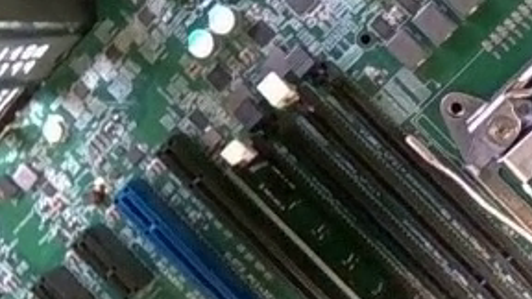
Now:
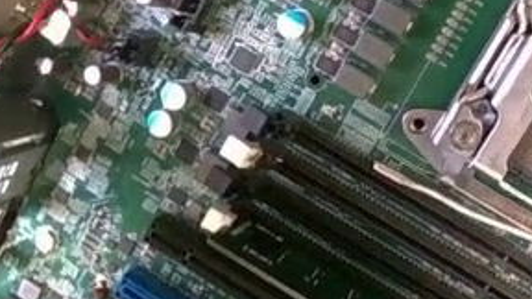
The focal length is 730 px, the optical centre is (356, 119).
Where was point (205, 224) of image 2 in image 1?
[226, 154]
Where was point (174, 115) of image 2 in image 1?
[217, 38]
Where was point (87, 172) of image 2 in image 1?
[113, 74]
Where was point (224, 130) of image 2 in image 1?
[265, 65]
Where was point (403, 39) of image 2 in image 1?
[464, 21]
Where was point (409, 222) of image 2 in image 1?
[422, 201]
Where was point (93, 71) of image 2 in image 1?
out of view
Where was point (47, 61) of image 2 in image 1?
out of view
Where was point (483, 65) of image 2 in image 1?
out of view
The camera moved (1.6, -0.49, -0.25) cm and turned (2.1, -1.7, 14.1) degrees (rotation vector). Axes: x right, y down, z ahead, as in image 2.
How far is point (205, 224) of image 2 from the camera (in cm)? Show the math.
In image 1: (226, 154)
Lens distortion: small
Without the rotation = (226, 154) rotated by (-2.1, 1.7, -14.1) degrees = (263, 208)
Parallax in x = 263 - 205 = 58 px
Pixels from centre = 263 - 356 = -93 px
Depth = (focal length * move right - pixels from centre * move ahead) / parallax = (730 * 1.6 - (-93) * (-0.25)) / 58 = (1168 - 23.25) / 58 = 1144.75 / 58 = 19.7 cm
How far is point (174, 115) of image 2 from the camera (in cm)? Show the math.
In image 1: (217, 38)
Lens distortion: small
Without the rotation = (217, 38) rotated by (-2.1, 1.7, -14.1) degrees = (227, 98)
Parallax in x = 227 - 174 = 53 px
Pixels from centre = 227 - 356 = -129 px
Depth = (focal length * move right - pixels from centre * move ahead) / parallax = (730 * 1.6 - (-129) * (-0.25)) / 53 = (1168 - 32.25) / 53 = 1135.75 / 53 = 21.4 cm
